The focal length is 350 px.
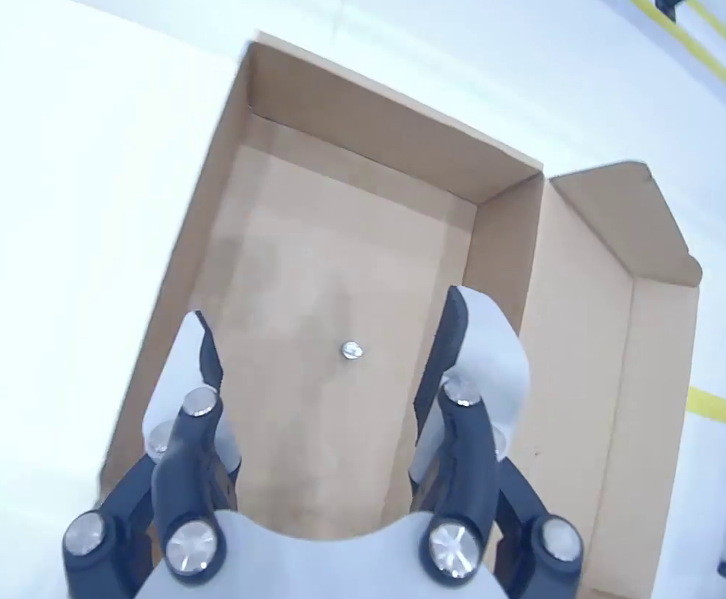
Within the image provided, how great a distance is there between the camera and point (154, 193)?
0.235m

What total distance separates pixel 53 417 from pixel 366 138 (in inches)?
11.02

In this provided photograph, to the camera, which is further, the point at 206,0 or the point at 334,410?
the point at 206,0

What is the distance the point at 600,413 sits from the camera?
32.7cm

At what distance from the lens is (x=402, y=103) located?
0.222 metres

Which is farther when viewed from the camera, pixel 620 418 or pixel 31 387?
pixel 620 418

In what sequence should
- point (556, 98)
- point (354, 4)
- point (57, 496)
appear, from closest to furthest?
point (57, 496) → point (354, 4) → point (556, 98)

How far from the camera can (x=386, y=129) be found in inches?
9.67

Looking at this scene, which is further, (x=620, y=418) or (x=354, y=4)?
(x=354, y=4)

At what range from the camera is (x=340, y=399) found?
0.261 meters

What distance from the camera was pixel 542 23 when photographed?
3.860 feet

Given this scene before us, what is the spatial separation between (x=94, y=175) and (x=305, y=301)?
16.9cm

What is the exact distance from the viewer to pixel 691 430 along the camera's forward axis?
1183mm

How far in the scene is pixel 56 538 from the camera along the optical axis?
202 mm

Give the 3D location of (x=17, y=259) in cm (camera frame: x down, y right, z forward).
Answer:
(-2.4, -22.3, 20.6)

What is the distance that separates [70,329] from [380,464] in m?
0.232

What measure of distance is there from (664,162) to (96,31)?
1.770m

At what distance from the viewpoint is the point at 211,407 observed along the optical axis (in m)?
0.082

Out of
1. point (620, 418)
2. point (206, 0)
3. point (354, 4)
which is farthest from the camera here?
point (354, 4)

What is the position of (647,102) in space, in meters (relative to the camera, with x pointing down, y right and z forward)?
(-0.756, 1.103, 1.334)

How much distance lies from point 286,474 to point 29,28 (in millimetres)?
364

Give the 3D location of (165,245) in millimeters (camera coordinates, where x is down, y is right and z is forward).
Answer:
(-36, -138, 236)

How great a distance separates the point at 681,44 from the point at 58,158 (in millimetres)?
2187
